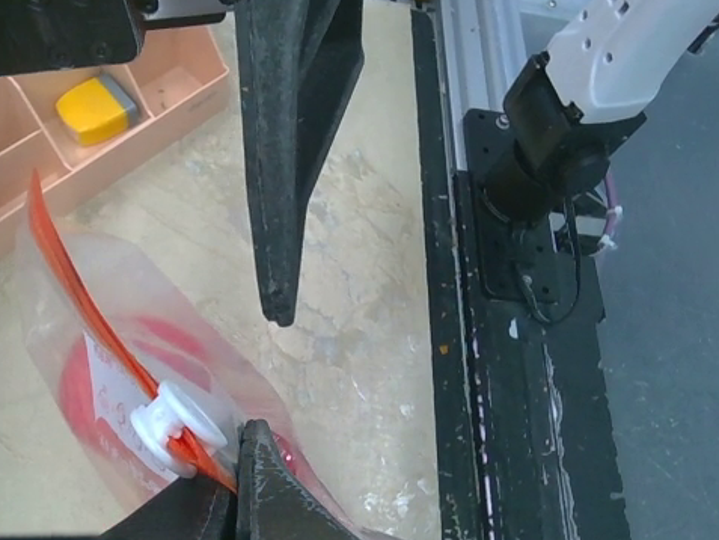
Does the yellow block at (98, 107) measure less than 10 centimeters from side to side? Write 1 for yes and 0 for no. 1
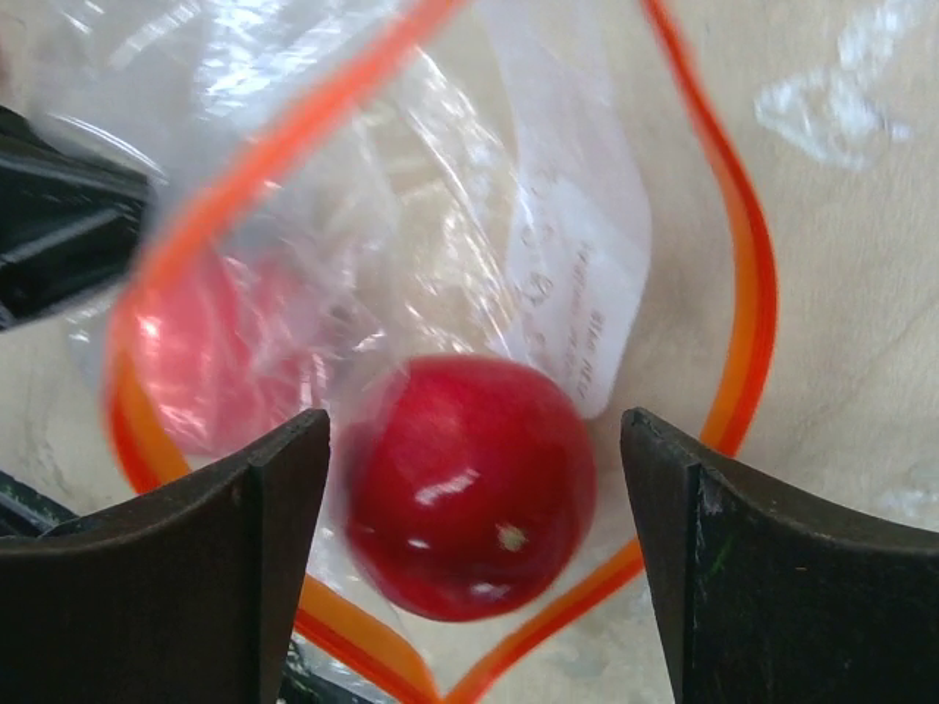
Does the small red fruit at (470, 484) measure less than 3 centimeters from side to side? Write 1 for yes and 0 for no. 0
